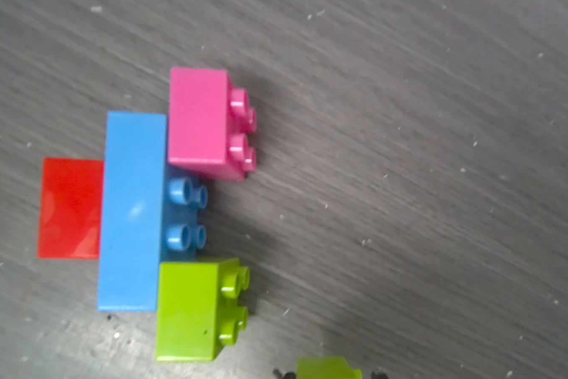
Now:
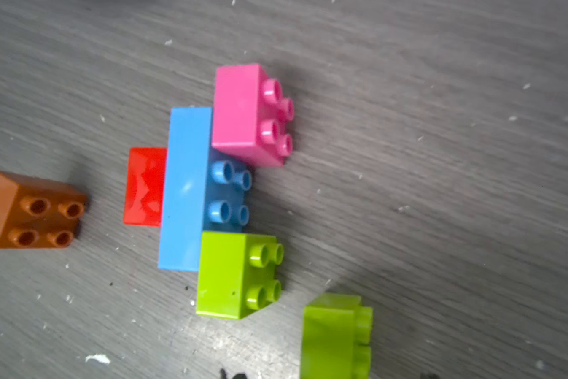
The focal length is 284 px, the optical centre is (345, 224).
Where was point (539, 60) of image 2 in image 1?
[486, 123]
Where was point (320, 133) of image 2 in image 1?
[286, 155]
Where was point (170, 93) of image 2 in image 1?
[95, 74]
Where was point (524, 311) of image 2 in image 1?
[461, 338]
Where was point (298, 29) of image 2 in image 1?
[268, 38]
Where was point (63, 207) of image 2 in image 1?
out of view
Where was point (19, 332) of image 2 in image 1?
out of view
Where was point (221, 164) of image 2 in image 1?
[179, 182]
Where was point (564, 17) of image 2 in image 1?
[506, 91]
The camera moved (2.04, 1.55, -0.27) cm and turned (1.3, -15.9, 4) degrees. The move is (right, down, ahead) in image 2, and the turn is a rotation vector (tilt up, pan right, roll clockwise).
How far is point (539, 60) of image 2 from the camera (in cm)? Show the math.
Same point in image 1: (486, 123)
Lens distortion: small, but non-square pixels can throw off triangulation
Estimated depth ≈ 12.1 cm
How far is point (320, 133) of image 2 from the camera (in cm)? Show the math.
Same point in image 1: (286, 155)
Lens distortion: small
With the camera's turn undone = (286, 155) rotated by (-1.3, 15.9, -4) degrees = (361, 165)
Shift in x = 361 - 320 = 41 px
Pixels from centre = 361 - 345 = 16 px
Depth = (focal length · move right - pixels from centre · move ahead) / shift = (284 · 2.04 - 16 · (-0.27)) / 41 = (579.36 - (-4.32)) / 41 = 583.68 / 41 = 14.2 cm
